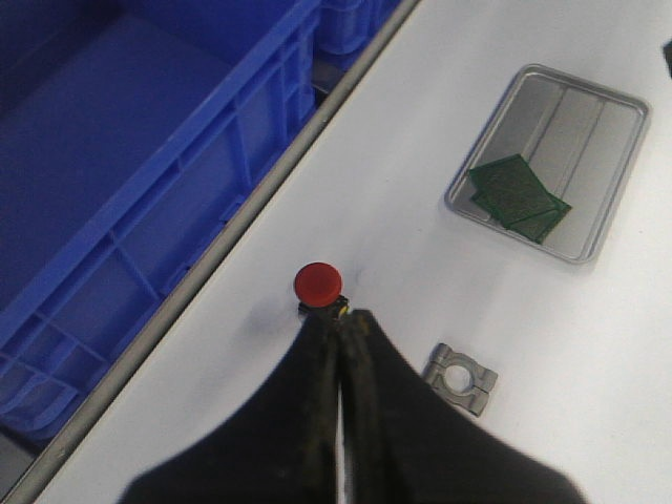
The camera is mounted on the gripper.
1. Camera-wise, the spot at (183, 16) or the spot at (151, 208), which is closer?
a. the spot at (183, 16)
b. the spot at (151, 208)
b
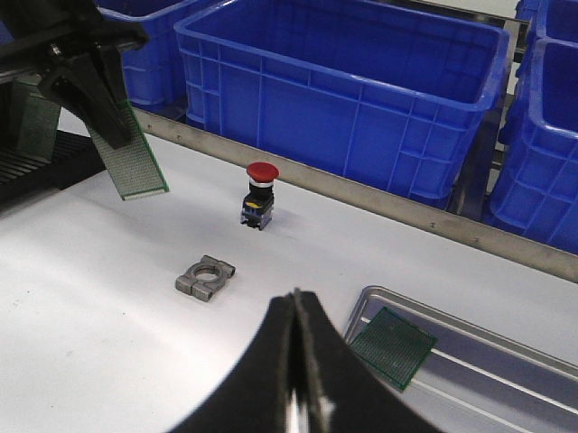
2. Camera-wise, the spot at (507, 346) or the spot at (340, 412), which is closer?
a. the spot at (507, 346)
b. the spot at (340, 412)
b
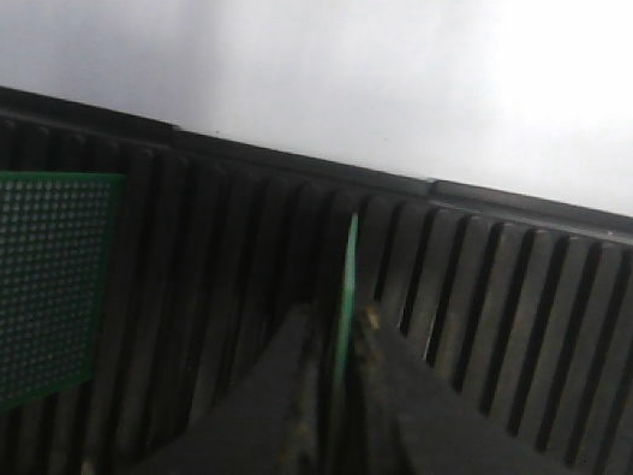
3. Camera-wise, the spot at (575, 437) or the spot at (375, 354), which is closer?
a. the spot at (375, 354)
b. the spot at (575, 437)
a
